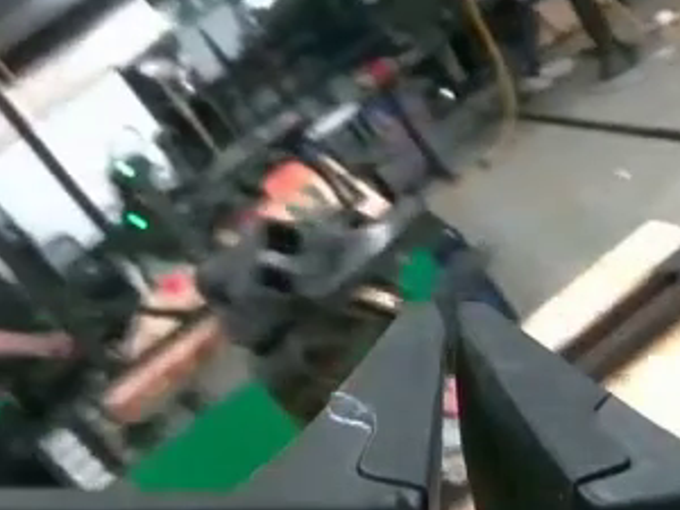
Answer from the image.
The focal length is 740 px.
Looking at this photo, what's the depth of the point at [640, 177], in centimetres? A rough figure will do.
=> 293 cm.
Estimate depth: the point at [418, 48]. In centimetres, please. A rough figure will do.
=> 403 cm.
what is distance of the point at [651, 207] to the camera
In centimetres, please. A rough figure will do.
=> 269 cm.
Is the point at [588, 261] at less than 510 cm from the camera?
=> Yes.
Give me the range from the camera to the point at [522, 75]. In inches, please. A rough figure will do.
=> 178 in.
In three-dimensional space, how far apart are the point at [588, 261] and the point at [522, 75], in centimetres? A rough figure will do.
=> 222 cm.
